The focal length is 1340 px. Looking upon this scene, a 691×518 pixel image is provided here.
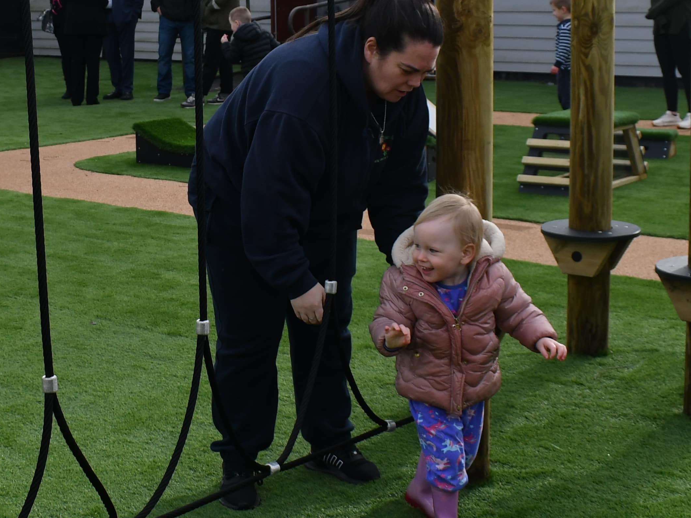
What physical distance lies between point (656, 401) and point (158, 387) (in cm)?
177

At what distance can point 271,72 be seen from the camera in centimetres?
366

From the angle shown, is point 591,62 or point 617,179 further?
point 617,179

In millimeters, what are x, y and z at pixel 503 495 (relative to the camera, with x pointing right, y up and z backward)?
(451, -685, -4047)

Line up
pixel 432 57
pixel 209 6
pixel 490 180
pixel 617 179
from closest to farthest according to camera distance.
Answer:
1. pixel 432 57
2. pixel 490 180
3. pixel 617 179
4. pixel 209 6

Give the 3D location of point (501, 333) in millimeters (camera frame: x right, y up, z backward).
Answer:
(427, -205, -3857)

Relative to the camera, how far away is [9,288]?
6519 mm

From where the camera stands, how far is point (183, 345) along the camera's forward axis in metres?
5.51

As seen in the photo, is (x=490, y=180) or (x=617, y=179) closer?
(x=490, y=180)

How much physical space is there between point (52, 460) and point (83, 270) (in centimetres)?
272

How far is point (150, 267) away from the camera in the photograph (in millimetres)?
6930

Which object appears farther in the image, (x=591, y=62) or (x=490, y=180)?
(x=591, y=62)

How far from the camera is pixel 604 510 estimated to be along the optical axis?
3.94 m

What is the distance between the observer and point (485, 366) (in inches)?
145

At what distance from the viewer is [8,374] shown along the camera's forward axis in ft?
16.7

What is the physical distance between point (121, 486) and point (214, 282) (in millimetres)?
686

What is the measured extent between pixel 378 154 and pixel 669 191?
5.67 metres

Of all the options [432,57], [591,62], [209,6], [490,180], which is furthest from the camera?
[209,6]

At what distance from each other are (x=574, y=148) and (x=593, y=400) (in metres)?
0.93

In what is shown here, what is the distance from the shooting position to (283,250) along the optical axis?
3507 millimetres

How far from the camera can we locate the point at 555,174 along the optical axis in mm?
9397

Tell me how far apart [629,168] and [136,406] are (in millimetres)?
5817

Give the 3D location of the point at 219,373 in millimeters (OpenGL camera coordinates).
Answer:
(-374, -339, -3981)
